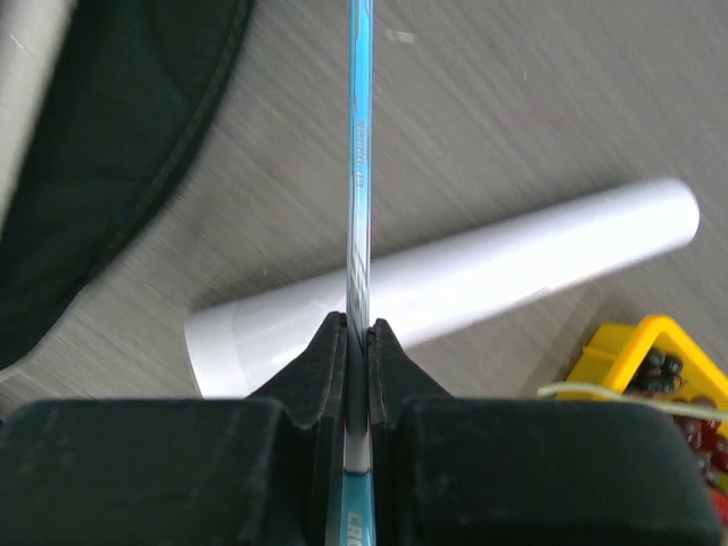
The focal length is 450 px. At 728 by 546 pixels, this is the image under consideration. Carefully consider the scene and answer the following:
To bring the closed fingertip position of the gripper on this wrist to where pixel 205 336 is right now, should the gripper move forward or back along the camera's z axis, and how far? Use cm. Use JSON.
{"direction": "forward", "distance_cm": 9.9}

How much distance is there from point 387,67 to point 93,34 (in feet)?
0.634

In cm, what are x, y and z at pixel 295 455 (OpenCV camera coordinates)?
(-0.8, 2.0, 4.8)

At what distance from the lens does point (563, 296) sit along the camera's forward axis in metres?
0.395

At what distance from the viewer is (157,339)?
11.66 inches

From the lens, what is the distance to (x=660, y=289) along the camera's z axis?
1.413 ft

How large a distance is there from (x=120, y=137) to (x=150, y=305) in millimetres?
109

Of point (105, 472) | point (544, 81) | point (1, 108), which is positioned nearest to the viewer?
point (105, 472)

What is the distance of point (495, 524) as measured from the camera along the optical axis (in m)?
0.029

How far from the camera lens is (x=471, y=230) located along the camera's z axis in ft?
1.188

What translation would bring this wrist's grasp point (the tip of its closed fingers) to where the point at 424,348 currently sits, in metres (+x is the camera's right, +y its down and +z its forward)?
(0.050, 0.043, 0.208)

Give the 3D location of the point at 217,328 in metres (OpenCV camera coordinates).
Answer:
(-0.084, 0.031, 0.252)

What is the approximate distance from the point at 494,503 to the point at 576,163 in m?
0.416

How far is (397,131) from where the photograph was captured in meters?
0.337

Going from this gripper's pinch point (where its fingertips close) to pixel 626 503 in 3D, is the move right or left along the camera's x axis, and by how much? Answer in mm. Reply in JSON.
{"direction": "right", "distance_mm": 20}

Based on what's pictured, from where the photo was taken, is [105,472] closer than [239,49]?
Yes

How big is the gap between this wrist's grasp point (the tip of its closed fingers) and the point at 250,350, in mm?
125

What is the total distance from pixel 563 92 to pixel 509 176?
0.092 metres

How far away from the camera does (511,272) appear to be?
307 millimetres

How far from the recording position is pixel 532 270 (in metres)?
0.311

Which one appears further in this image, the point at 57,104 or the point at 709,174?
the point at 709,174

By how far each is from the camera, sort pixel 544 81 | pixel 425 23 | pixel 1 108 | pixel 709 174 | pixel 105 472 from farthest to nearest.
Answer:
pixel 709 174
pixel 544 81
pixel 425 23
pixel 1 108
pixel 105 472

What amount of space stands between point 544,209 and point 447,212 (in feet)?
0.245

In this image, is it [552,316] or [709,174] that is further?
[709,174]

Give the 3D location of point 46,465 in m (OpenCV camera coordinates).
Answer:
(-0.022, 0.013, 0.031)

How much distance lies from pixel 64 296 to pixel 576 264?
1.131 feet

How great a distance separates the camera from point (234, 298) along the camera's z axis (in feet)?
1.016
